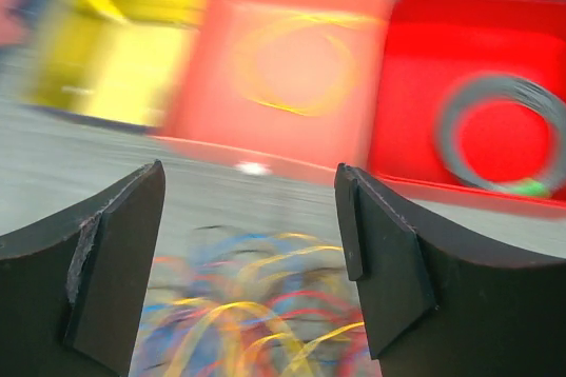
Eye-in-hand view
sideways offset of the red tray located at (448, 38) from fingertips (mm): right 198
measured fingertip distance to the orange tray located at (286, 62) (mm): 317
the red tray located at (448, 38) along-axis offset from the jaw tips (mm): 262
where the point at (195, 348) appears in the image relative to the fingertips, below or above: below
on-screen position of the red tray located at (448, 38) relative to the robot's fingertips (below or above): above
